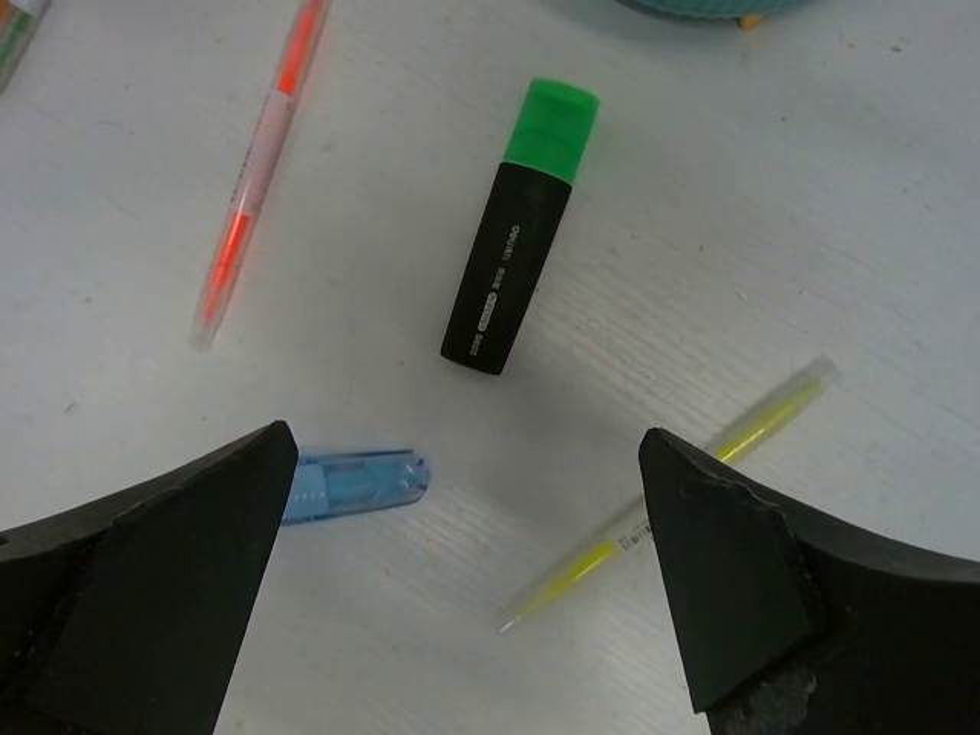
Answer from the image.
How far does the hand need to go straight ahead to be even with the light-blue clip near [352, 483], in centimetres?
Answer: 2.7 centimetres
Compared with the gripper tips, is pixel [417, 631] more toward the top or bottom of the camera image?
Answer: bottom
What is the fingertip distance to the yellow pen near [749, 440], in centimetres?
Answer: 12.2 centimetres
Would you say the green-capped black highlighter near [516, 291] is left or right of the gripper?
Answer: right
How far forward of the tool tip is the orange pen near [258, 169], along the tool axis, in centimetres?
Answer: 12.4 centimetres
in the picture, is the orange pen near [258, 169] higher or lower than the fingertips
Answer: higher
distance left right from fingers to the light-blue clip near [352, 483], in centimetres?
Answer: left by 4.4 centimetres
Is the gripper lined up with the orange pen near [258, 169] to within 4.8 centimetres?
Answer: no
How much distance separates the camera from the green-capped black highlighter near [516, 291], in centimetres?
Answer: 21.4 centimetres
